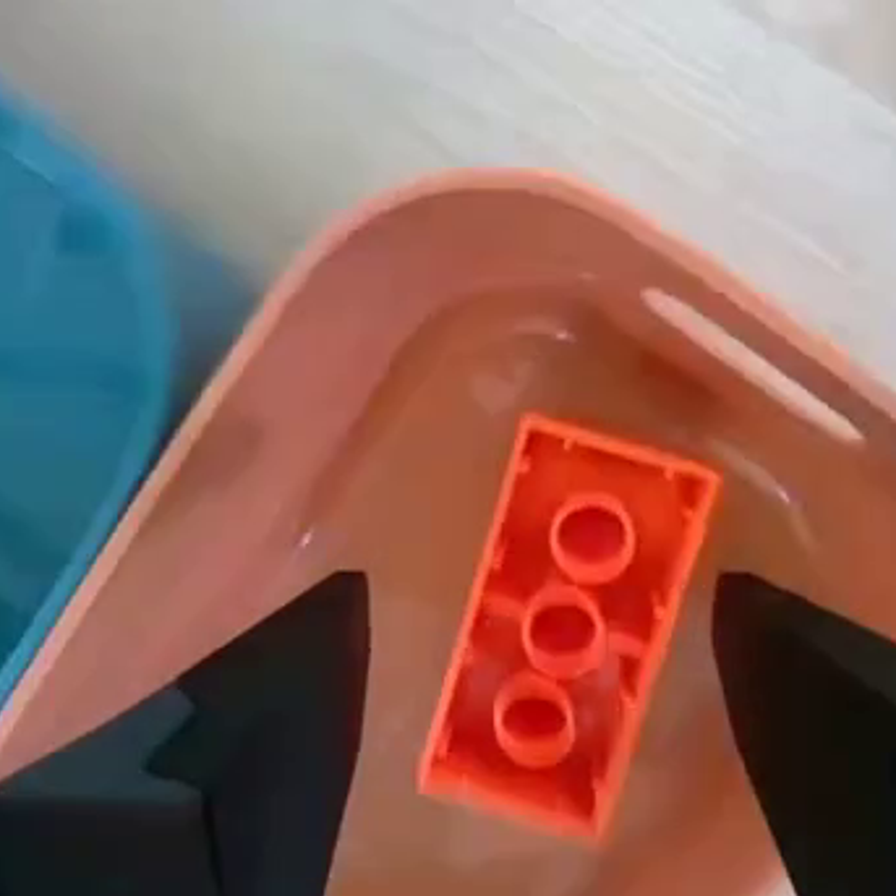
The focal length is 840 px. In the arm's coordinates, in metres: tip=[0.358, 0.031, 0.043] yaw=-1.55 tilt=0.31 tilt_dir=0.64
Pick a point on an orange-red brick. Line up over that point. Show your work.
Orange-red brick: at (565, 628)
Where the gripper would land: (560, 578)
Offset right in the picture ≈ 0.001 m
Offset up in the picture ≈ -0.008 m
Picture right, in the arm's axes = (cos(yaw), sin(yaw)) = (cos(-1.55), sin(-1.55)) = (0.021, -1.000)
Picture up, in the arm's axes = (-sin(yaw), cos(yaw)) = (1.000, 0.021)
Move = offset right × picture right + offset up × picture up = 0.001 × (0.021, -1.000) + (-0.008) × (1.000, 0.021) = (-0.008, -0.001) m
New position = tip + move = (0.358, 0.031) + (-0.008, -0.001) = (0.350, 0.030) m
Length of the move = √((-0.008)² + (-0.001)²) = 0.008 m
Lined up before the move (within 0.02 m)? 0.008 < 0.02, so yes
